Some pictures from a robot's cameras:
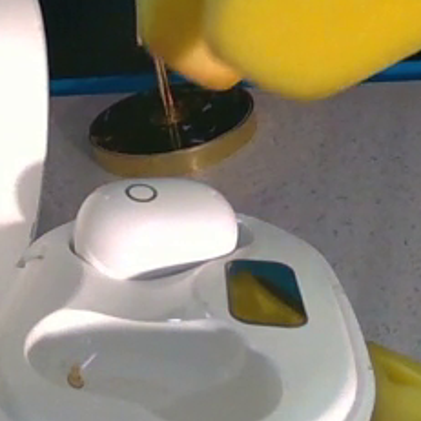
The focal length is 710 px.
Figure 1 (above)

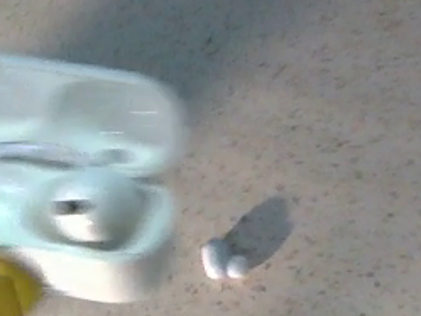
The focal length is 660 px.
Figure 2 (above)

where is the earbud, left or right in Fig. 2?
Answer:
left
